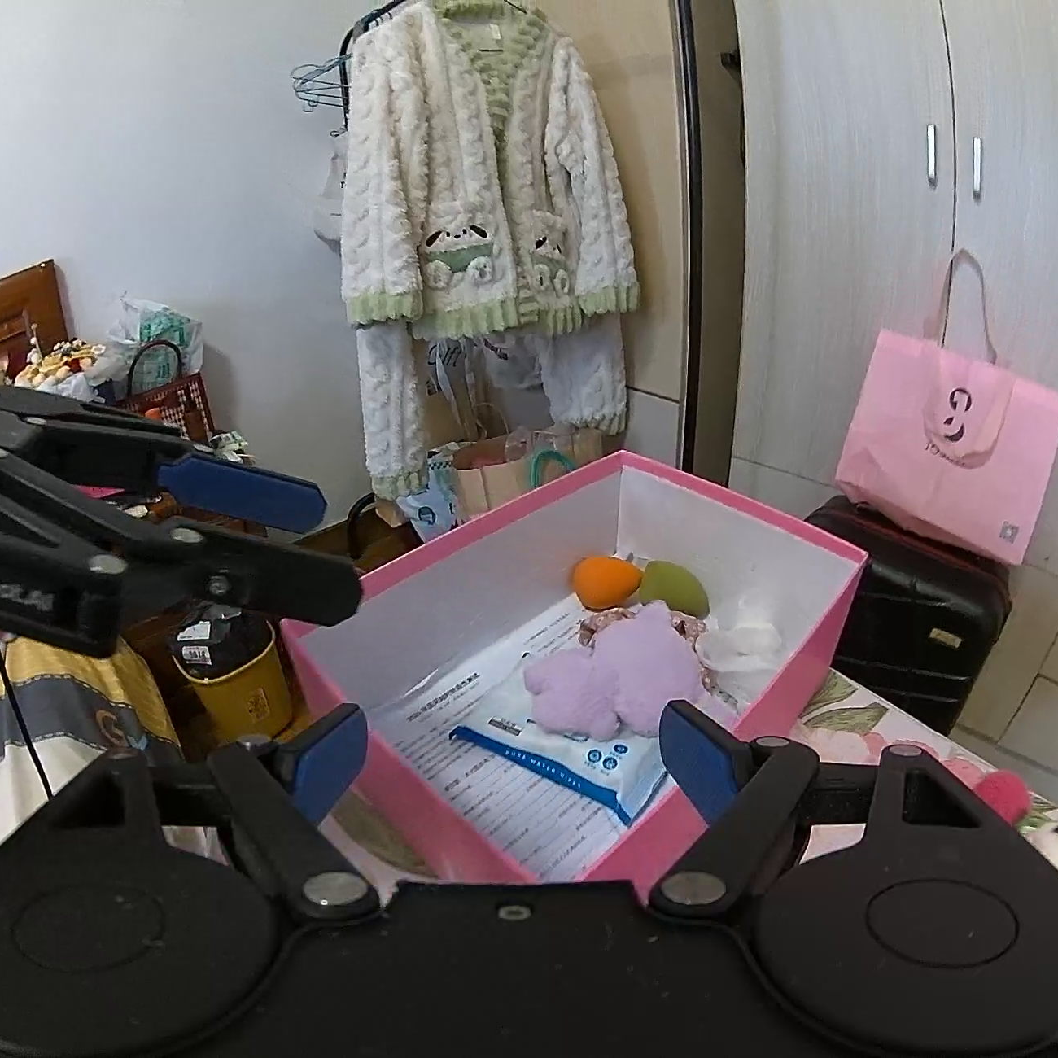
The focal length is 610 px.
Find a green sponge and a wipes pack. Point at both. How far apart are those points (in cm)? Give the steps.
Green sponge: at (675, 587), depth ≈ 42.9 cm
Wipes pack: at (569, 770), depth ≈ 32.6 cm
Difference in the image plane ≈ 13.2 cm
Depth difference = 42.9 − 32.6 = 10.3 cm
Straight-line distance = √(difference in the image plane² + depth difference²) = √(13.2² + 10.3²) = 16.7 cm
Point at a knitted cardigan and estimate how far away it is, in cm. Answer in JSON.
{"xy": [487, 196], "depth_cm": 85.8}
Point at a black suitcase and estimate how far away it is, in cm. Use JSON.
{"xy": [911, 619], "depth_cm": 71.0}
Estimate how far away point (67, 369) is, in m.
0.894
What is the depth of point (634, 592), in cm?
45.7
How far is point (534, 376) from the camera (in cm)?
142.6
